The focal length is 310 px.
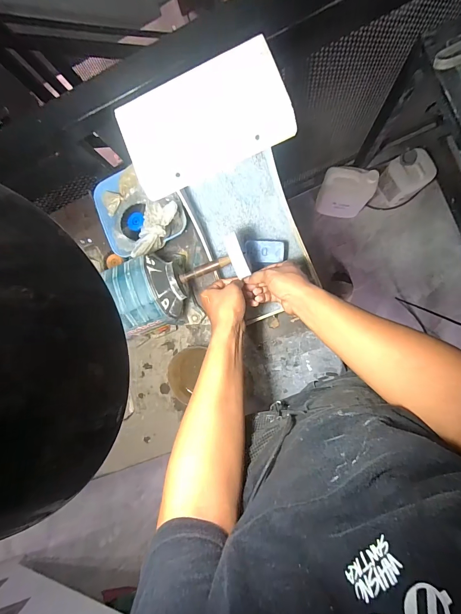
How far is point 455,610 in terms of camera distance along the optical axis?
177 mm

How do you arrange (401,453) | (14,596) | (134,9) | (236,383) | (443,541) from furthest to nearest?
(134,9), (14,596), (236,383), (401,453), (443,541)

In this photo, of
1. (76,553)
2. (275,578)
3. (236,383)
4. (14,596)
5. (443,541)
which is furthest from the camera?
(76,553)

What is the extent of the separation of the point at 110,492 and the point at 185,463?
1.345 metres

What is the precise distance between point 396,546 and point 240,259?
408 mm

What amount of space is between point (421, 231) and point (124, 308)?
4.137 feet

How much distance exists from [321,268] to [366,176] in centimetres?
38.7

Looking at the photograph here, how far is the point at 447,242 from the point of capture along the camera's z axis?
1.229 meters

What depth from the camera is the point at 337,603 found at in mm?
210

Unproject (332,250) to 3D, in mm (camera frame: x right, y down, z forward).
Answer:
(443, -243, 1322)

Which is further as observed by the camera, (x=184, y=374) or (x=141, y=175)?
(x=184, y=374)

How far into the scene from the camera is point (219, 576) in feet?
0.791

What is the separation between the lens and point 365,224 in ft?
4.281

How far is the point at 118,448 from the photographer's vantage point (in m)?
0.697

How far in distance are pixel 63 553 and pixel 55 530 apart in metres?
0.107

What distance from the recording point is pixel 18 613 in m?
1.057

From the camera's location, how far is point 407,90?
0.731m

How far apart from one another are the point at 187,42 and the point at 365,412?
711 millimetres

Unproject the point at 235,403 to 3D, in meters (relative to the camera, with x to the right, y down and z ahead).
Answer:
(0.007, 0.134, 0.426)

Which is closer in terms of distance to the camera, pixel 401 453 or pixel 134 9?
pixel 401 453

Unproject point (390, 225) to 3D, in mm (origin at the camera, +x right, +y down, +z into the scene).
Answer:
(673, -344, 1287)

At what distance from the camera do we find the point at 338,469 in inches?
12.00

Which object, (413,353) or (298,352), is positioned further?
(298,352)
